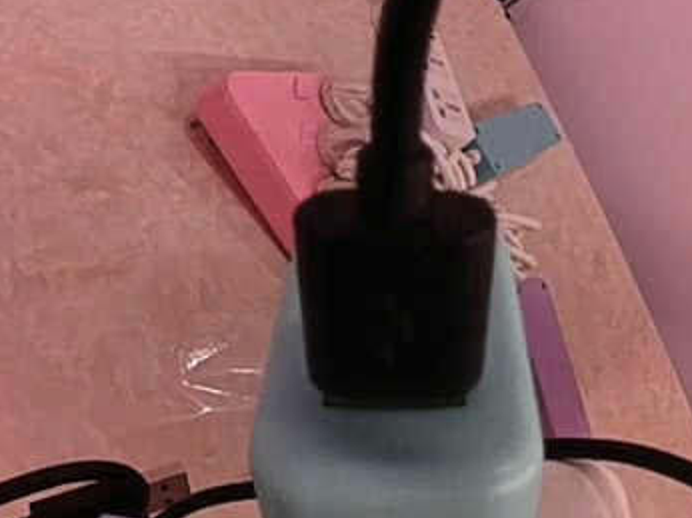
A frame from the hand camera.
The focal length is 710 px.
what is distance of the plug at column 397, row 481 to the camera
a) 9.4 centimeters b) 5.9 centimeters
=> b
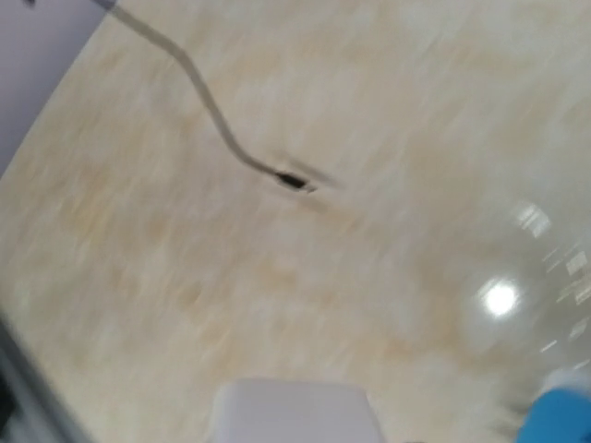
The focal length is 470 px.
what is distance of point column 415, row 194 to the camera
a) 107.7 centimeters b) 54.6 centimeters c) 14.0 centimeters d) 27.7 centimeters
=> d
